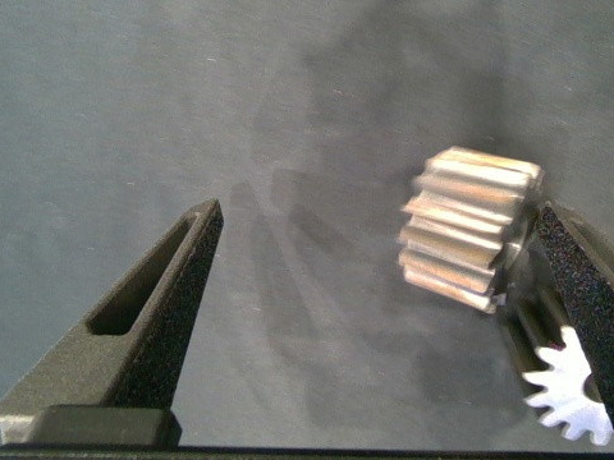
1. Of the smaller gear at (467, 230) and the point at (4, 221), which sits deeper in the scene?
The point at (4, 221)
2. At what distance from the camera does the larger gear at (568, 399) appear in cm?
12.0 cm
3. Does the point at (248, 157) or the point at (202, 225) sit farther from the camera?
The point at (248, 157)
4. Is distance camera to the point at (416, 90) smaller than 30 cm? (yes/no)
Yes
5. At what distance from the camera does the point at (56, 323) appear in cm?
19.4 cm
